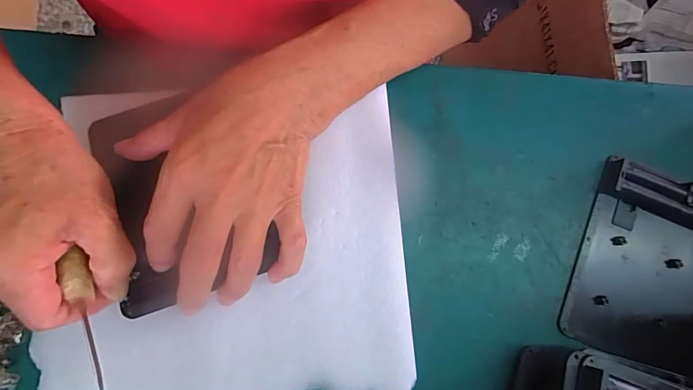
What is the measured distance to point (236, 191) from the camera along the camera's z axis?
23.2 cm

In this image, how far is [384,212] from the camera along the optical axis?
0.283 metres

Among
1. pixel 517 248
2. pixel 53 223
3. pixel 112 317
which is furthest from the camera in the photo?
pixel 517 248

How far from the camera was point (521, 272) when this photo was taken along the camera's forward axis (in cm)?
28.6

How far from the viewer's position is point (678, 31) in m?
0.765

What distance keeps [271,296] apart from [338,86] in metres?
0.142

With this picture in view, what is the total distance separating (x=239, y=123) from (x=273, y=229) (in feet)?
0.211

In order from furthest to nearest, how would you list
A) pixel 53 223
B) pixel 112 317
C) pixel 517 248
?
pixel 517 248
pixel 112 317
pixel 53 223

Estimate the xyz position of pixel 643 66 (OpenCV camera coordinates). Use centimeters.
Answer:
(59.4, -25.6, 78.8)

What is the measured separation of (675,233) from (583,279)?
7.6cm

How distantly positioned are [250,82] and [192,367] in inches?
7.06

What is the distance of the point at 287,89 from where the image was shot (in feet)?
0.791

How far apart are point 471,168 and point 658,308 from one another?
156mm

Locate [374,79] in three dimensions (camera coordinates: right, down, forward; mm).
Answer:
(18, -73, 259)

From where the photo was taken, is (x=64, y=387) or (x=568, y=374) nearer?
(x=568, y=374)

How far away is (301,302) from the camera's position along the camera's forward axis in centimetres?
27.7

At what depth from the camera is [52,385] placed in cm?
27.5

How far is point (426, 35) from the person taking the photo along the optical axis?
0.838 feet

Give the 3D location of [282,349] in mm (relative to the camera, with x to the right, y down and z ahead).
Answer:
(-40, 97, 273)

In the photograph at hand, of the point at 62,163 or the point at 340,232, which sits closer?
the point at 62,163

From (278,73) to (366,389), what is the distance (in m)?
0.202

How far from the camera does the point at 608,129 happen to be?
0.978 ft

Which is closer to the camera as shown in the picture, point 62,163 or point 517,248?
point 62,163
